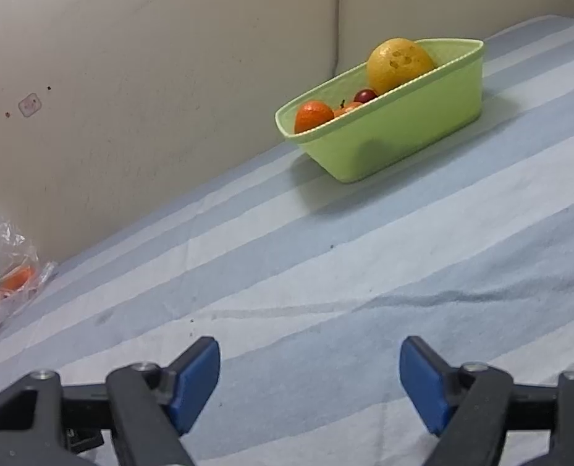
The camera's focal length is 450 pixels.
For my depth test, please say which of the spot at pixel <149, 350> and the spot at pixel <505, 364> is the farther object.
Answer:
the spot at pixel <149, 350>
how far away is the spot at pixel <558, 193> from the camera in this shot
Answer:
214 millimetres
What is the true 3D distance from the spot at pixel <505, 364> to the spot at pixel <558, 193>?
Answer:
109 millimetres
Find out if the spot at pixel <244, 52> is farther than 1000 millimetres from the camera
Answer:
no
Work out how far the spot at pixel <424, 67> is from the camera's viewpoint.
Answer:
395 millimetres
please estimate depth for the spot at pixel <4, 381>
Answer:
381 millimetres
